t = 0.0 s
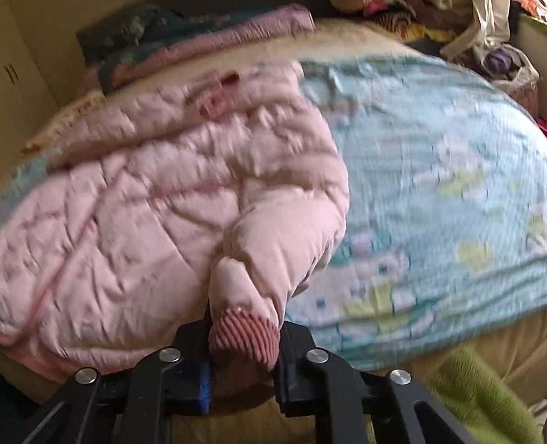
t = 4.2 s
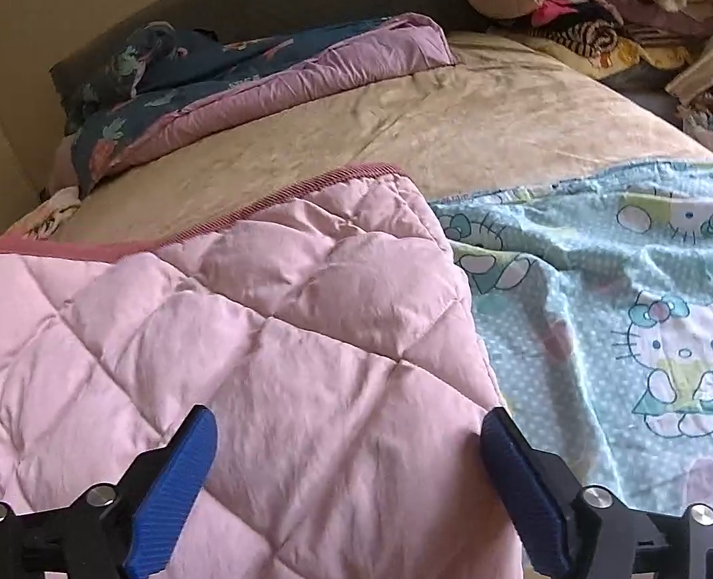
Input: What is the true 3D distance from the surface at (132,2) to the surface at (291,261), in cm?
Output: 226.6
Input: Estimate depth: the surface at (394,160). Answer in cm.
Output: 51.9
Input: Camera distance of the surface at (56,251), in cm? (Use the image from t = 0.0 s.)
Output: 23.5
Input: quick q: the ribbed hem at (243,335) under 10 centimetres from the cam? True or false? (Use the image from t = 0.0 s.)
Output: True.
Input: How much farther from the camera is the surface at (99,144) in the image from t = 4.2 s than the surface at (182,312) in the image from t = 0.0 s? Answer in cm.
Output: 89.1
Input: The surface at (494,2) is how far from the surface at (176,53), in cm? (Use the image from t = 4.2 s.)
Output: 119.6
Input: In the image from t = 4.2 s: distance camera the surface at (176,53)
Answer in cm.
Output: 120.5
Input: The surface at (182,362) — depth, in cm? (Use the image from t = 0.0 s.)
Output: 7.1
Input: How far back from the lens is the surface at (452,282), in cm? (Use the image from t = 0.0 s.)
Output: 16.3
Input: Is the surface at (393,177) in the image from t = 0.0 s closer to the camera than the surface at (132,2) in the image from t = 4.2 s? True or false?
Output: True.
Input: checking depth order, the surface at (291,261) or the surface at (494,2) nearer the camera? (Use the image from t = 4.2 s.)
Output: surface at (291,261)
